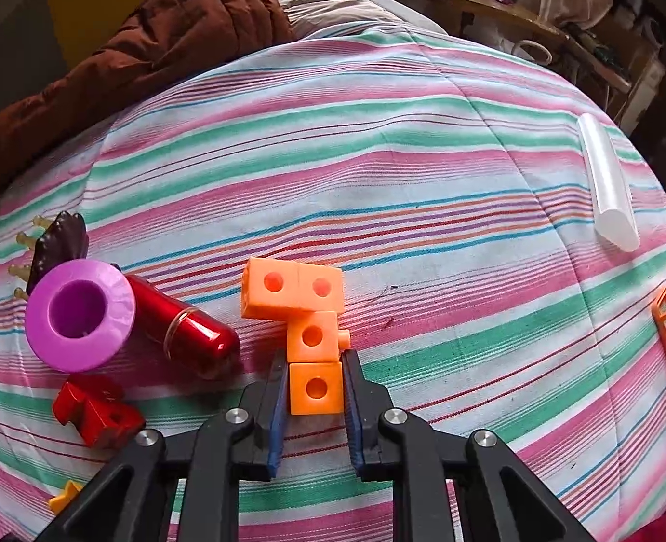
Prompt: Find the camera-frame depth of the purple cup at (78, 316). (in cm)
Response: ~9.8 centimeters

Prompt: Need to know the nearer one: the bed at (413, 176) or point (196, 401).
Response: point (196, 401)

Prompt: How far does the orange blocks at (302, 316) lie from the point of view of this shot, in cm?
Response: ~11.1 centimeters

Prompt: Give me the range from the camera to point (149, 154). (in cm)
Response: ~18.2 centimeters

